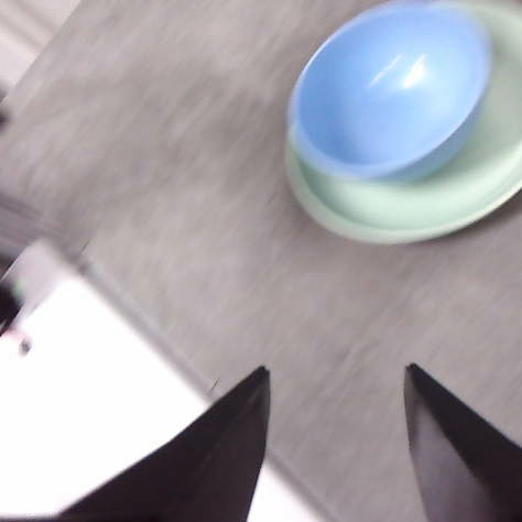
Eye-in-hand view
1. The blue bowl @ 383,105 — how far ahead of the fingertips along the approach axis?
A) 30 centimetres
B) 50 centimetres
A) 30 centimetres
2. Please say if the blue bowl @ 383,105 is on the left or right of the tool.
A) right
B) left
A) right
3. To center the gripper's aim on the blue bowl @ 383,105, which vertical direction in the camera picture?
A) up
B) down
A) up
